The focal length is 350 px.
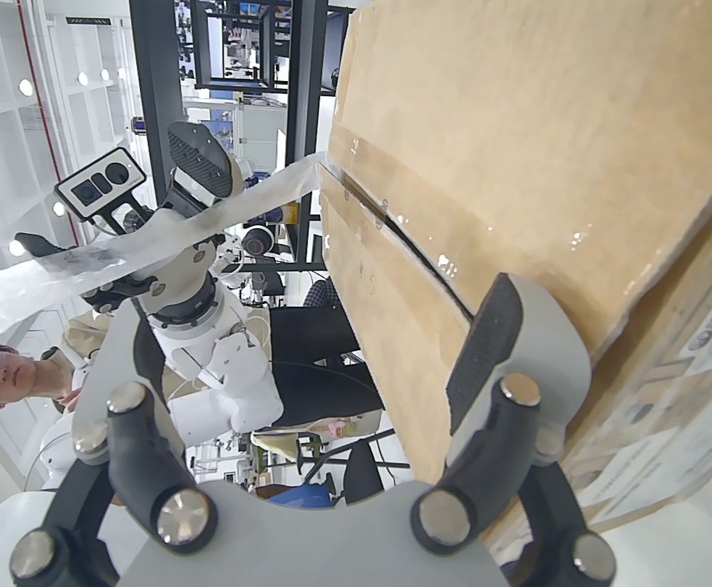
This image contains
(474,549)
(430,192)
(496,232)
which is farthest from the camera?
(430,192)

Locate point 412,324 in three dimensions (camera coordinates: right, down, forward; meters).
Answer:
(0.027, 0.017, 0.180)

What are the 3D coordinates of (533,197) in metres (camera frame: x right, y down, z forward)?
(0.052, -0.028, 0.103)

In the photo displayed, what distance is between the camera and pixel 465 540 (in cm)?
5.8

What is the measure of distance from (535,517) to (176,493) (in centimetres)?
7.1

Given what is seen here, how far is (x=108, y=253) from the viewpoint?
0.686 ft

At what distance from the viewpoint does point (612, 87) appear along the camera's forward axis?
0.261 ft

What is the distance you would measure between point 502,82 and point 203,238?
20.8 centimetres

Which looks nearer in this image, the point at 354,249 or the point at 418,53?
the point at 418,53

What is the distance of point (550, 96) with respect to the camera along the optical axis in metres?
0.096

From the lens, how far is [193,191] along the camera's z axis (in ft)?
0.742

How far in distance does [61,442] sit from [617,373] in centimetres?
63.3

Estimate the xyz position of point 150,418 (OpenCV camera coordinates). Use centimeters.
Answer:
(-4.4, 2.7, 7.3)

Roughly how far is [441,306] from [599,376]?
0.065 metres

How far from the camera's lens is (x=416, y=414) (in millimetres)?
181

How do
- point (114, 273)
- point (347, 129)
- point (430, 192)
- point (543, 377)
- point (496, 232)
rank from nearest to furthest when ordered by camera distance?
point (543, 377), point (496, 232), point (430, 192), point (114, 273), point (347, 129)

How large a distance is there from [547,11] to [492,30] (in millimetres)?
25

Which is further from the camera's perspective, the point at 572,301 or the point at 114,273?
the point at 114,273

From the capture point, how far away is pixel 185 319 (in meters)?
0.298

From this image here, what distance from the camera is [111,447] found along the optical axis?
6.9cm

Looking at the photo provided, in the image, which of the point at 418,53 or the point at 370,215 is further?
the point at 370,215

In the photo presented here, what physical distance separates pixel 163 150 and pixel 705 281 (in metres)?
0.824

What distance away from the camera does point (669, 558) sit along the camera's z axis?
225 millimetres
